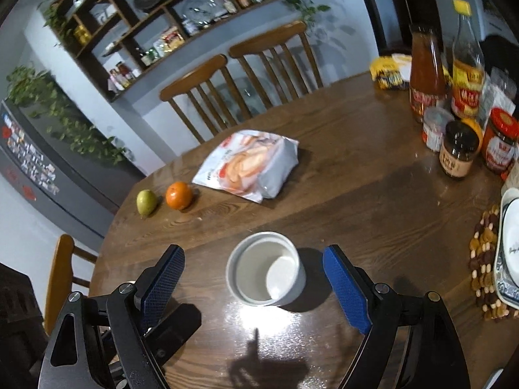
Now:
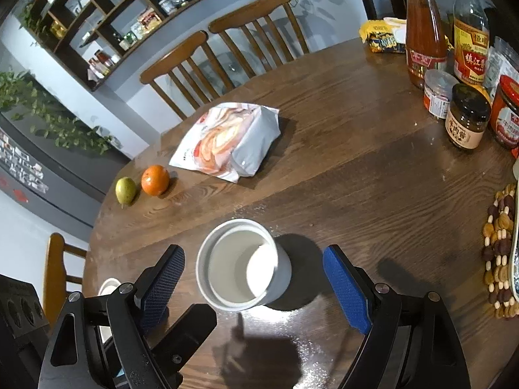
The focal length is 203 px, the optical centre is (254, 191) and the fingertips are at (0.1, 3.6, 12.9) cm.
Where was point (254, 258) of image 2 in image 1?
[273, 266]
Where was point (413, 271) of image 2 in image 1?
[408, 278]
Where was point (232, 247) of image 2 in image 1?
[256, 256]
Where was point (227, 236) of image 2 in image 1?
[254, 246]
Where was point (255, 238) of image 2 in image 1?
[277, 249]
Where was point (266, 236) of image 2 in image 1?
[290, 247]
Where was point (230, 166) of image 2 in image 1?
[255, 188]
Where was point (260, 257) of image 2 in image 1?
[279, 266]
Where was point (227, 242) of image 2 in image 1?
[253, 252]
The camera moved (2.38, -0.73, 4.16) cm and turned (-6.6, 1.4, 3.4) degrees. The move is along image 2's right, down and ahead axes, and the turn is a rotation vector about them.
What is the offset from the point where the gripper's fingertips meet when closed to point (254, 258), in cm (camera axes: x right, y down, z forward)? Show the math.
In image 1: (273, 266)
Lens distortion: too large to triangulate
Depth by eye ≈ 22.0 cm
Right of the camera ≈ -0.1 cm
Down from the camera ≈ 7.5 cm
Offset = (right, down, depth) - fingertips = (-0.1, 7.5, 22.0) - (0.1, 3.6, 12.9) = (-0.2, 3.9, 9.1) cm
Is that point where the fingertips would close? no
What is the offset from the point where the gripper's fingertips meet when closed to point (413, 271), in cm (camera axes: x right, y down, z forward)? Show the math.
In image 1: (408, 278)
Lens distortion: too large to triangulate
Depth by eye ≈ 13.9 cm
Right of the camera ≈ 15.2 cm
Down from the camera ≈ 7.6 cm
Offset = (right, down, depth) - fingertips = (15.2, 7.6, 13.9) - (0.1, 3.6, 12.9) = (15.1, 4.0, 1.0) cm
Is that point where the fingertips would close? no
